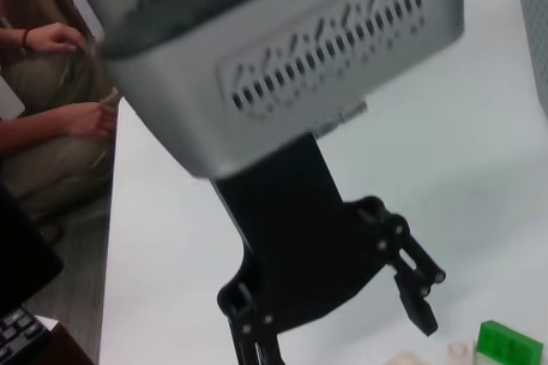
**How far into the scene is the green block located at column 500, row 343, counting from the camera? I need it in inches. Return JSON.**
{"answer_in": 15}

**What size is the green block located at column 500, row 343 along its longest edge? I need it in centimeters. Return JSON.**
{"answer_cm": 3}

